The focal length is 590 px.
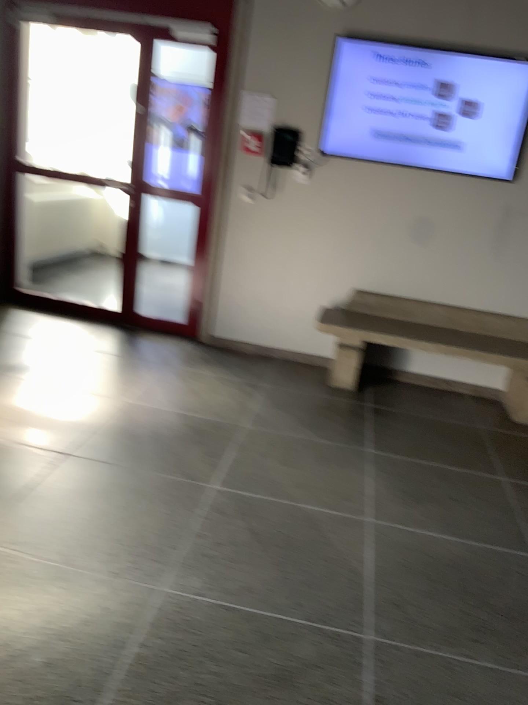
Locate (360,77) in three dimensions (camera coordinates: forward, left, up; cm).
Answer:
(382, -61, 176)

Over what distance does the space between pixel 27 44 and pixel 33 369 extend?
246 cm

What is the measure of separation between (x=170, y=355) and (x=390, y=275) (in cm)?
166

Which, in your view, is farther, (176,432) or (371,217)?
(371,217)

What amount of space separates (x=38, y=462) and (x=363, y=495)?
1.46m

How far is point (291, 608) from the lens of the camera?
1.97 m

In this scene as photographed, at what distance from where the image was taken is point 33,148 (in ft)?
14.9

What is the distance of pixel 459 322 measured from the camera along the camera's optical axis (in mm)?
4090

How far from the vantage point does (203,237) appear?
4395 millimetres

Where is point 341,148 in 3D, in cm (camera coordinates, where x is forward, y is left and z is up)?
(396, -51, 135)

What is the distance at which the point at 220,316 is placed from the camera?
4.50 metres

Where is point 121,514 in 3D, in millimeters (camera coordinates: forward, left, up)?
(2312, 564, -643)

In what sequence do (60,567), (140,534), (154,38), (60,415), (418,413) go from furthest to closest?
(154,38)
(418,413)
(60,415)
(140,534)
(60,567)

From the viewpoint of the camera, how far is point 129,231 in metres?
4.61

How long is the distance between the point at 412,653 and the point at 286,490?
95 centimetres

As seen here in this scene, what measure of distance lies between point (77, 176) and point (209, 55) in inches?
53.3

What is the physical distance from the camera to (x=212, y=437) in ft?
9.98

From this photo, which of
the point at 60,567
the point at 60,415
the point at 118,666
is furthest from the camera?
the point at 60,415

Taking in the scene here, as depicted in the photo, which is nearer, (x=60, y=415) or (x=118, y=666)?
(x=118, y=666)

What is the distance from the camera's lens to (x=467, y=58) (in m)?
3.71

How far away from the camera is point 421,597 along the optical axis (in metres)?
2.10

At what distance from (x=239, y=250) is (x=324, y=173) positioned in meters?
0.82

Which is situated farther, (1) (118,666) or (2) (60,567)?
(2) (60,567)
